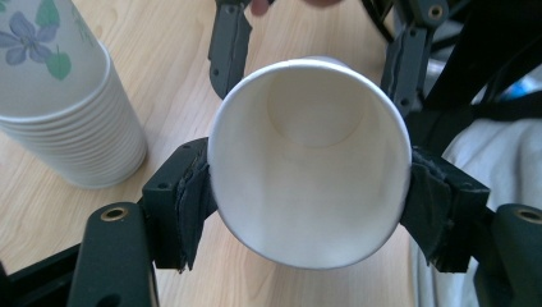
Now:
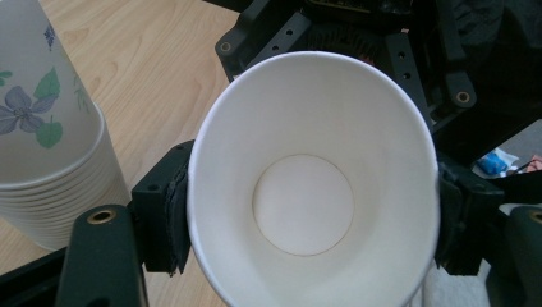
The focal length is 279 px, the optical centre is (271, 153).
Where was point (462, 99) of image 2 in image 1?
moved
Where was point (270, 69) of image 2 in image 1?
moved
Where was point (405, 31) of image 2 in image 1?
moved
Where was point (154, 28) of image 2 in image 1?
out of view
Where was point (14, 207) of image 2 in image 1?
[43, 142]
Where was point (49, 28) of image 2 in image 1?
out of view
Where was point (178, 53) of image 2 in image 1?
out of view
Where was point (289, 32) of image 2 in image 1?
out of view
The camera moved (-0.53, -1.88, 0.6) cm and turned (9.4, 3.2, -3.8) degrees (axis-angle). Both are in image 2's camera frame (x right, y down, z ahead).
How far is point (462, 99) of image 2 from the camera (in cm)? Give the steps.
Same point in image 1: it moved, so can't triangulate
Estimated depth ~ 11.7 cm
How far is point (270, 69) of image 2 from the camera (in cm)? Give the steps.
Same point in image 1: it moved, so can't triangulate
Estimated depth ~ 8.3 cm
